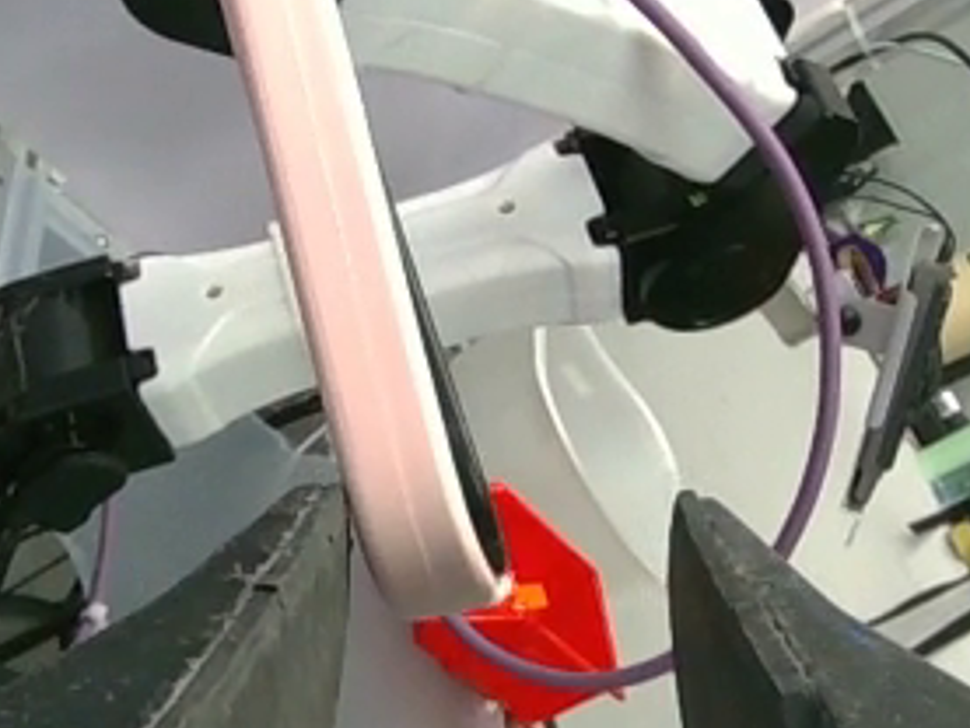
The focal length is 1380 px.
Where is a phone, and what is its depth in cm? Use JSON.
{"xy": [425, 519], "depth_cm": 14.5}
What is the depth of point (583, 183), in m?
0.543
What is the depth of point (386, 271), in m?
0.148
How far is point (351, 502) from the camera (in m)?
0.146
